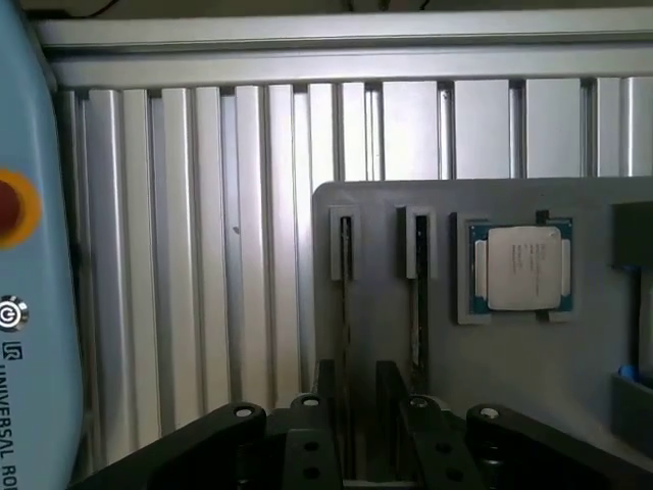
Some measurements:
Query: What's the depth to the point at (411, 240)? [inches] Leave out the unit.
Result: 7.6
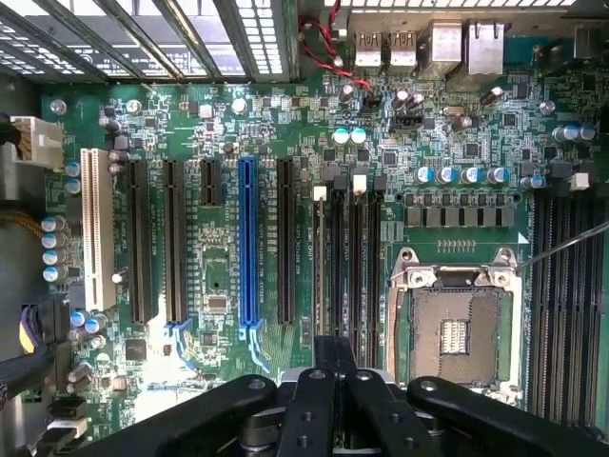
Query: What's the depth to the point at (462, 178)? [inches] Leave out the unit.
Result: 8.1
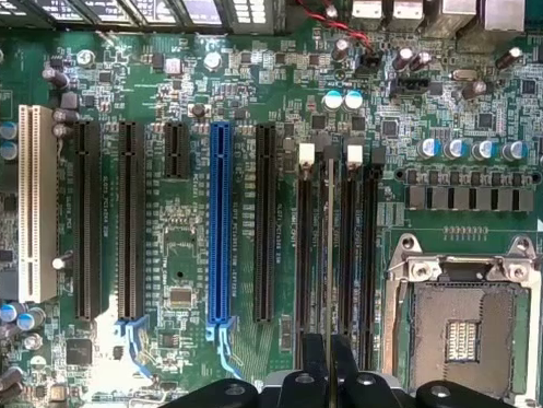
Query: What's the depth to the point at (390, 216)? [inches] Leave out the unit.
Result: 7.9
